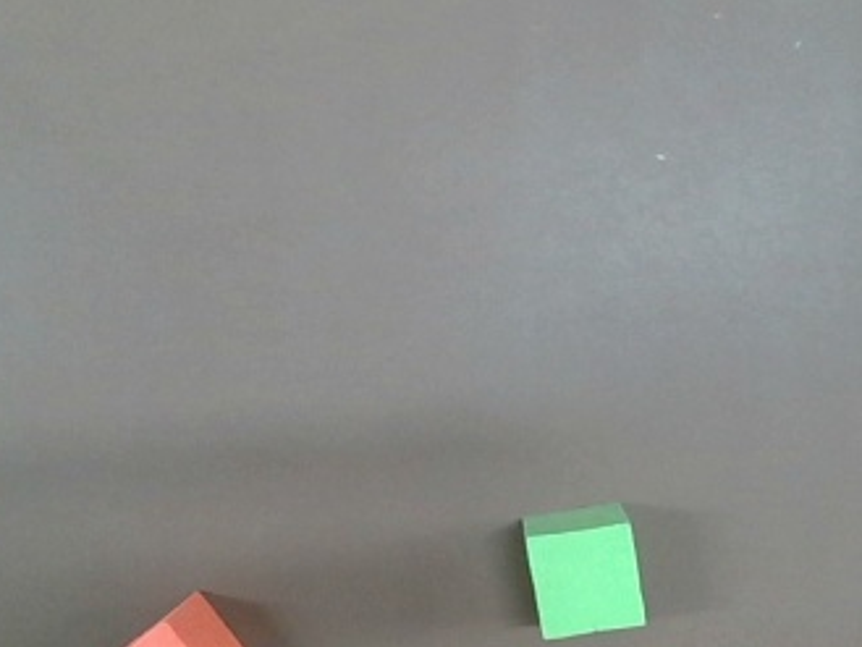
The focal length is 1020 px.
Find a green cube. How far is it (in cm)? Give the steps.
Location: (580, 554)
Opposite edges: (575, 512), (595, 633)
Size in pixels = sqrt((595 - 575)^2 + (633 - 512)^2) = 123 px
Physical size: about 7.0 cm
Depth = focal length * physical size / size in pixels = 1020 * 7.0 / 123 = 58.0 cm
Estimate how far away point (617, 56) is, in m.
0.592
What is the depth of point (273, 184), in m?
0.604
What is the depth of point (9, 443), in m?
0.623
